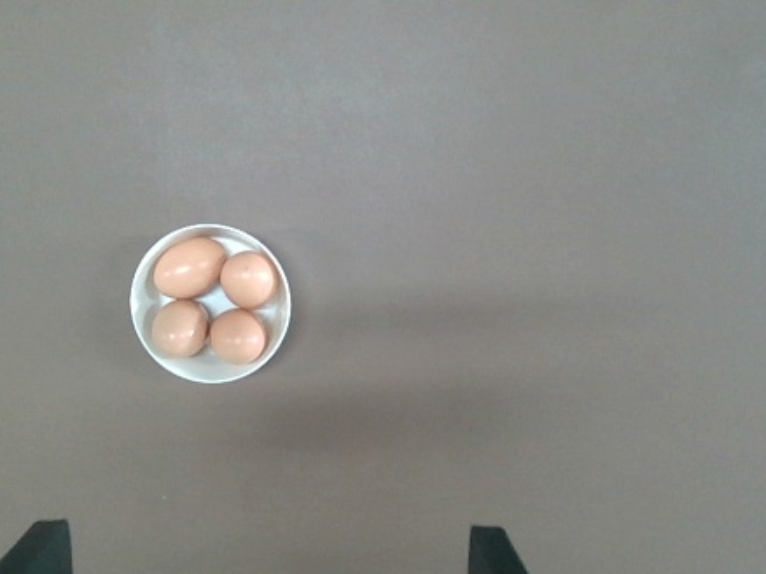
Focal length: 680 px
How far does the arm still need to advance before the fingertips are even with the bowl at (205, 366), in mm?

About 348 mm

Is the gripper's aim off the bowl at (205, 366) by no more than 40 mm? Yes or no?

No

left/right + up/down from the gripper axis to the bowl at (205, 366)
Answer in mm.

73 mm to the left / 35 mm down

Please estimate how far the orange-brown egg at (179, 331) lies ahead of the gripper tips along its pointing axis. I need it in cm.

About 33.8 cm

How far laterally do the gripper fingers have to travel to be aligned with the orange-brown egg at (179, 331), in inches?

3.6 in to the left

